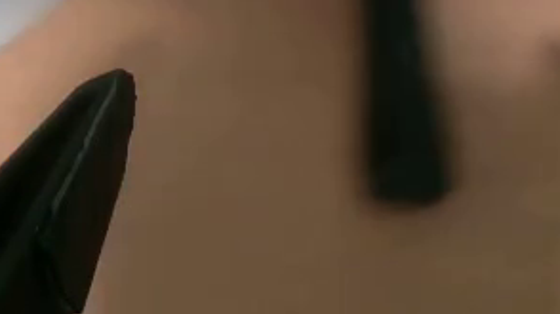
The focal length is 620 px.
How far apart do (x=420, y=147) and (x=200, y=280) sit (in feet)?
0.191

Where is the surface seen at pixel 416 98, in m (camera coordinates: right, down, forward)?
(0.033, -0.014, 0.148)

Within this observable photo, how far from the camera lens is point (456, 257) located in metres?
0.140

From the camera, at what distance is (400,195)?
143 mm

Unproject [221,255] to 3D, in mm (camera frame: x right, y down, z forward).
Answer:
(-12, 22, 140)

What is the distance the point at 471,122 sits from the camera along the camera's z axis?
147 mm

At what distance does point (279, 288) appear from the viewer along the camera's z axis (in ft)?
0.455

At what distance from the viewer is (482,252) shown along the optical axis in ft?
0.459

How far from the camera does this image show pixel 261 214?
5.59 inches

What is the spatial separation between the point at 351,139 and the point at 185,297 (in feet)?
0.167

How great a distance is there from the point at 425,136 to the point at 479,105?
0.016m

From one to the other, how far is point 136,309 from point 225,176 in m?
0.034

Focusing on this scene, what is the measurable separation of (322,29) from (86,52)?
2.24 inches

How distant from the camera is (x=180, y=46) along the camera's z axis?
5.92 inches

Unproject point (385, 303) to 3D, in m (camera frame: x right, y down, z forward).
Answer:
(0.023, 0.032, 0.138)

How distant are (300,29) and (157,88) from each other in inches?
1.46

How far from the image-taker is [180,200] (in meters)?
0.143

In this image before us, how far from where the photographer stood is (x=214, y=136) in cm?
14.6
